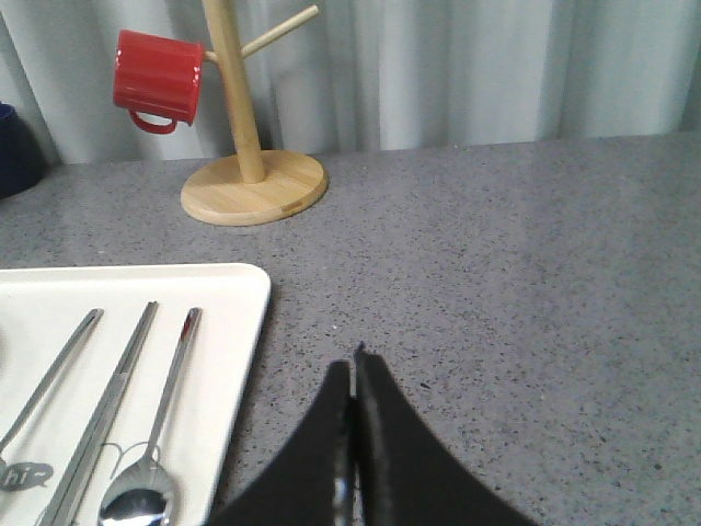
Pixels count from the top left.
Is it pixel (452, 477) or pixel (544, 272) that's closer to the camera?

Pixel (452, 477)

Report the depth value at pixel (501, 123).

61.2 centimeters

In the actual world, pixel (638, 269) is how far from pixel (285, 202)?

30.4 centimeters

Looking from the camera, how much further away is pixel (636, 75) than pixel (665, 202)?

9.0 centimeters

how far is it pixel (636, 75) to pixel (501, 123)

14.5 centimeters

